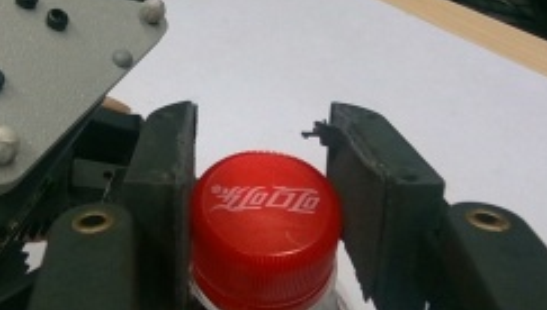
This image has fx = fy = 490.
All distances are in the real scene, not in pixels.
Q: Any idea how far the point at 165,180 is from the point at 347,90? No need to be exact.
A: 36 cm.
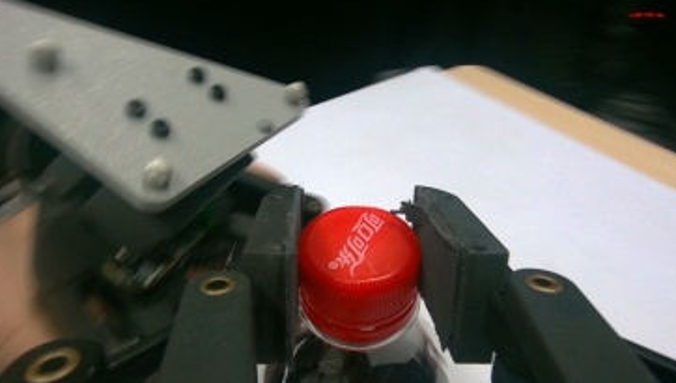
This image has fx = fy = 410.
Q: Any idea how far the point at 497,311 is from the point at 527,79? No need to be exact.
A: 160 cm.
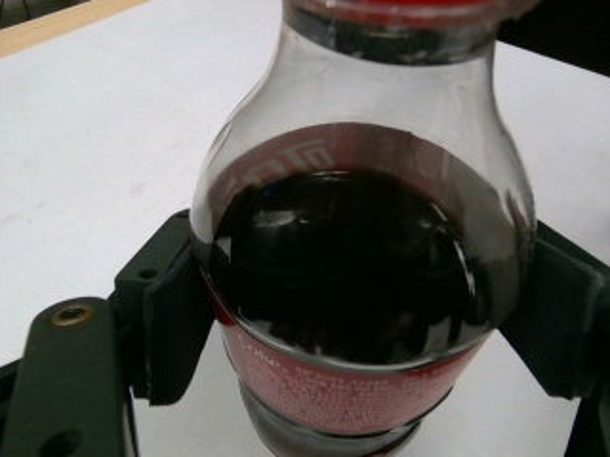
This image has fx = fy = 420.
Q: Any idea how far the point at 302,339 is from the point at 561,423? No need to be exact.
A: 19 cm.
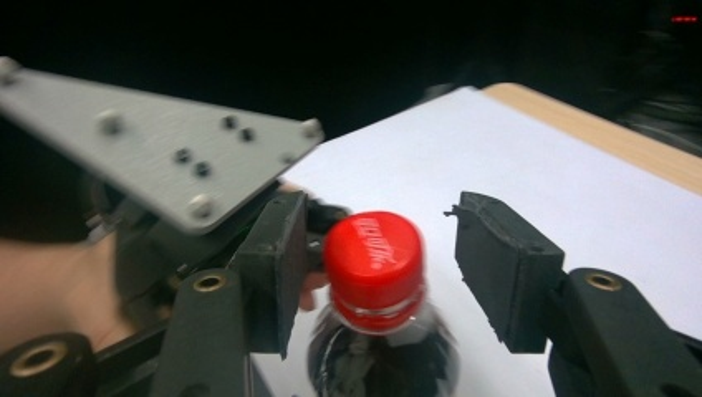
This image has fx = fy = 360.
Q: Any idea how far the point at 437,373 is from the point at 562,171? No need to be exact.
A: 38 cm.
